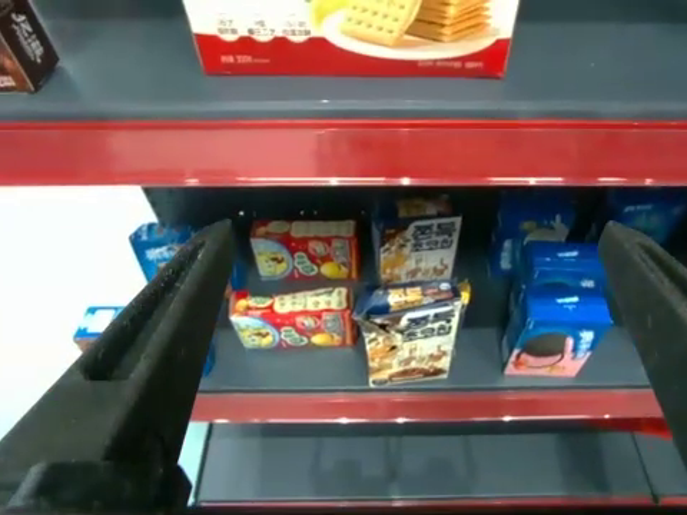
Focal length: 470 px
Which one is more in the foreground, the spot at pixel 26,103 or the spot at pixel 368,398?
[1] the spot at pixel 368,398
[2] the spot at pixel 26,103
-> 2
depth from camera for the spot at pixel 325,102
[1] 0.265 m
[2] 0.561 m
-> 1
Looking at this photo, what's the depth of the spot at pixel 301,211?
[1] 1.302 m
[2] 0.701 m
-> 2
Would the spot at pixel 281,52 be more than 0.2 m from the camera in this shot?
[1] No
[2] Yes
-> 2
